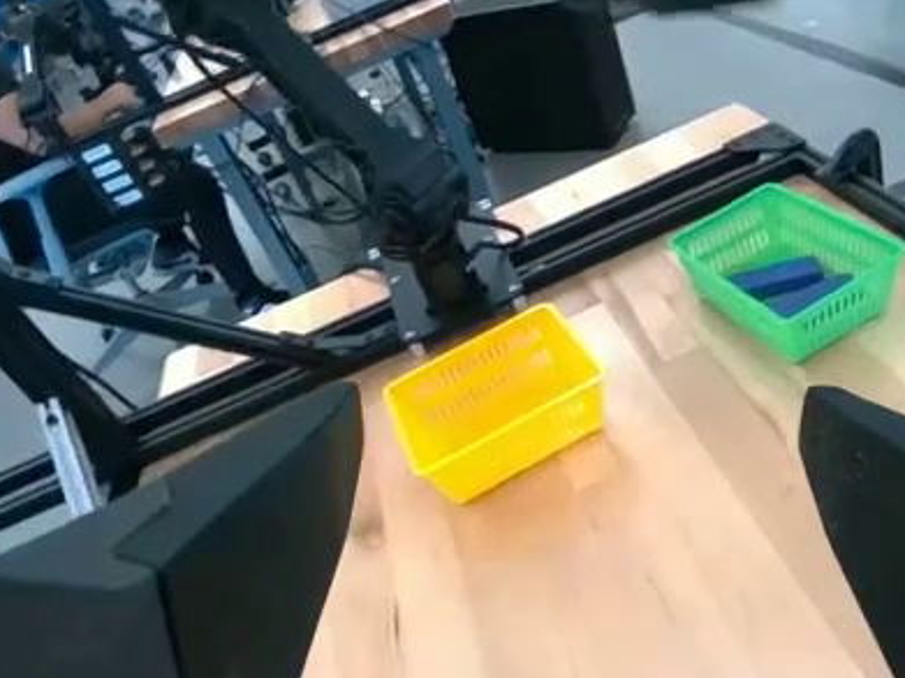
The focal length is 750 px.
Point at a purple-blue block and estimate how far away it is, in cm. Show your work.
Position in the image: (790, 276)
Opposite edges: (742, 288), (820, 268)
Size in the image = √((820 - 742)² + (288 - 268)²) = 81 px
Actual size ≈ 6.2 cm
Depth = focal length · actual size / size in the image = 750 · 6.2 / 81 = 57.4 cm
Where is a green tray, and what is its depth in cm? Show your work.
Position in the image: (774, 225)
Opposite edges: (689, 227), (877, 316)
Size in the image = √((877 - 689)² + (316 - 227)²) = 208 px
Actual size ≈ 16.4 cm
Depth = focal length · actual size / size in the image = 750 · 16.4 / 208 = 59.1 cm
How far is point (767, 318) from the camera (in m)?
0.550
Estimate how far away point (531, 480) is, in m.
0.551
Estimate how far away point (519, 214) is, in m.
0.857
